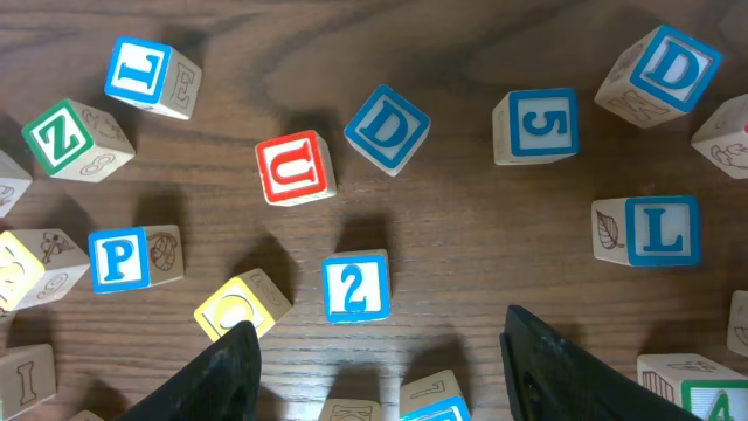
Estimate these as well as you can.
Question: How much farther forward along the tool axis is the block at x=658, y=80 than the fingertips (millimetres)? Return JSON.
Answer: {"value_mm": 104}

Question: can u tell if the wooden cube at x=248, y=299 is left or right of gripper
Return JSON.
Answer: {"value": "left"}

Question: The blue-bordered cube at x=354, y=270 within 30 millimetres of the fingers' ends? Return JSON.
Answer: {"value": false}

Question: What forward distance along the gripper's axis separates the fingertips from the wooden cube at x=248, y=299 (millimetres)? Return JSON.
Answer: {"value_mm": 71}

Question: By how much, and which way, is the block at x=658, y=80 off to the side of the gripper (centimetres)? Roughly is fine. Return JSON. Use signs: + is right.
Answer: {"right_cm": 13}

